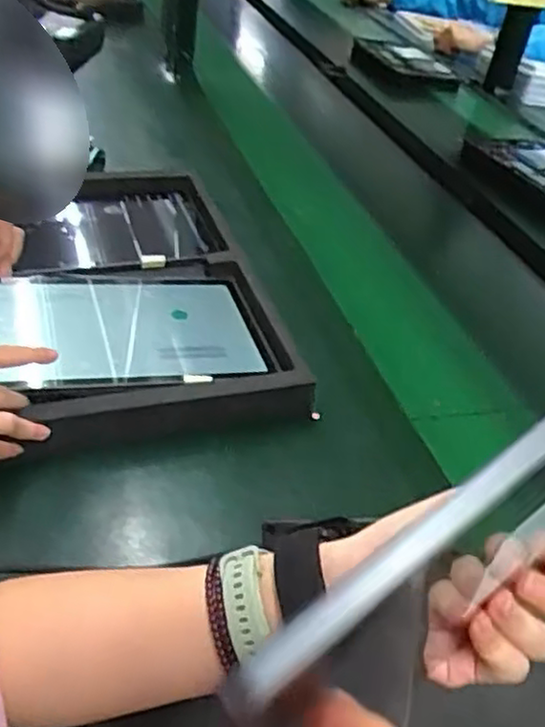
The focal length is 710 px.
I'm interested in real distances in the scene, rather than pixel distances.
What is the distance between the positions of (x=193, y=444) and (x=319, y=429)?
0.389ft

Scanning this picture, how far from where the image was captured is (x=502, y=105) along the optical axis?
1452 mm

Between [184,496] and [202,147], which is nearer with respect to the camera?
[184,496]

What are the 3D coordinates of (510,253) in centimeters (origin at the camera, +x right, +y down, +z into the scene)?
(34.5, -15.9, 103.9)

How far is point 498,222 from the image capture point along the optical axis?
103.9 cm

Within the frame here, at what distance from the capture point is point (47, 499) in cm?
52.4

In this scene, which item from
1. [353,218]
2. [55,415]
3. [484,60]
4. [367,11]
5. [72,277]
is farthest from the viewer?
[367,11]

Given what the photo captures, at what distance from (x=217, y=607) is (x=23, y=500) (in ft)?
0.82

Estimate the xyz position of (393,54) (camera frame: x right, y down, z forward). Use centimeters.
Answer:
(25.8, -66.0, 152.8)

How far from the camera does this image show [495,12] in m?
1.87

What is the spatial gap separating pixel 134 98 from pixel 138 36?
332mm

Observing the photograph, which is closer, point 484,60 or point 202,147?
point 202,147

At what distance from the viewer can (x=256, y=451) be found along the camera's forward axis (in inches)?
22.63

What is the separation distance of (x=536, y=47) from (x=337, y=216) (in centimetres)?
90.3

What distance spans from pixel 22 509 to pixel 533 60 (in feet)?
4.94

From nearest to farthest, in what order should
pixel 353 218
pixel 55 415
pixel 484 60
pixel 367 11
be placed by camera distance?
pixel 55 415 → pixel 353 218 → pixel 484 60 → pixel 367 11

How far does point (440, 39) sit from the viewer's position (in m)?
1.75

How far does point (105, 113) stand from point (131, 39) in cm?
39.0

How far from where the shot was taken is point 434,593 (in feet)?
1.02

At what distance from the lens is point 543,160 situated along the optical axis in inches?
46.71

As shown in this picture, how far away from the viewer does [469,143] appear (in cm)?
120.8

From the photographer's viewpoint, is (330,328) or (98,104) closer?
(330,328)

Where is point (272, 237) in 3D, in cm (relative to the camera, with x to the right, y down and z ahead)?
(-0.1, -15.3, 86.4)
